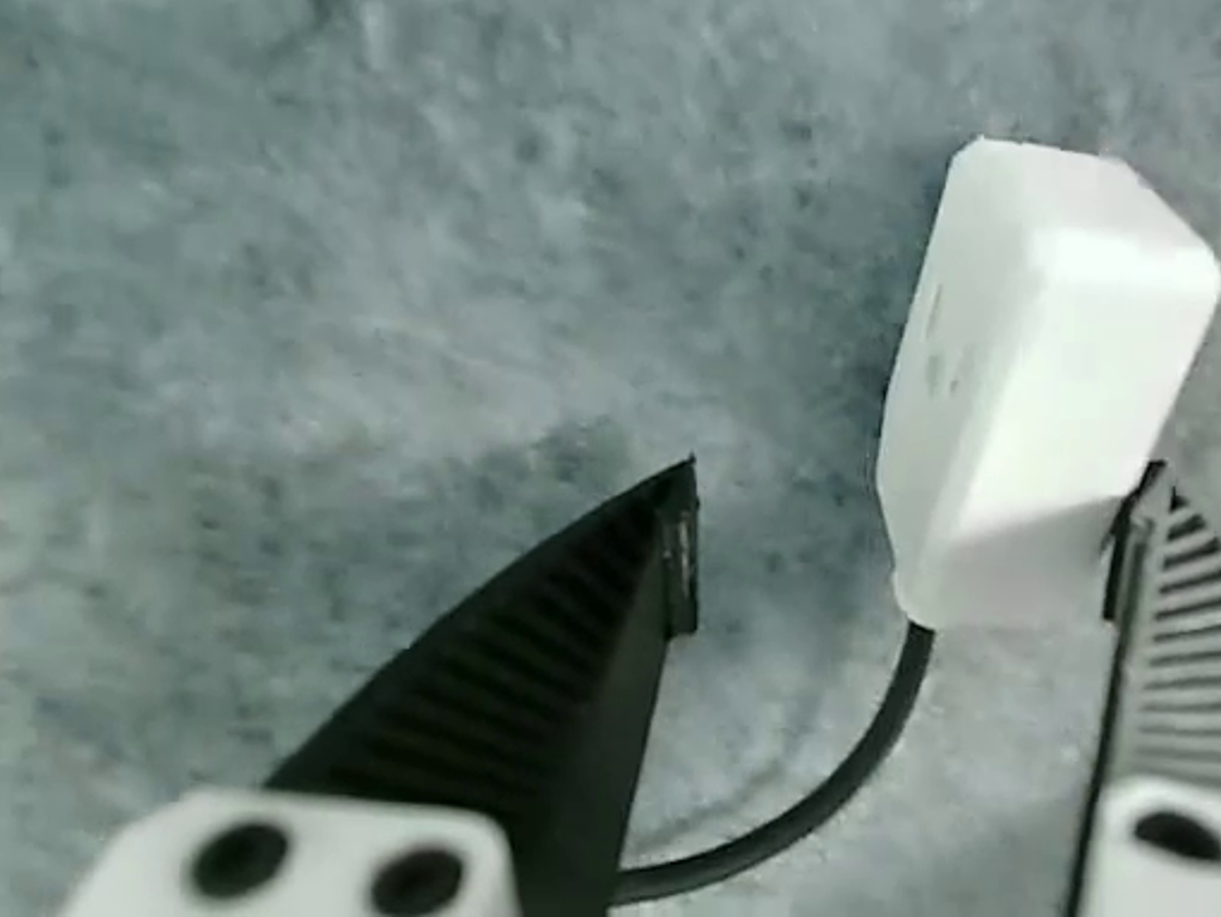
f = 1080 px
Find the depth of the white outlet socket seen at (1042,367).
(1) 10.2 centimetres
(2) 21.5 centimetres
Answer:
(1)
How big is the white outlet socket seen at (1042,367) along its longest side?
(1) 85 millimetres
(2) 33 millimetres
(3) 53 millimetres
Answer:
(3)
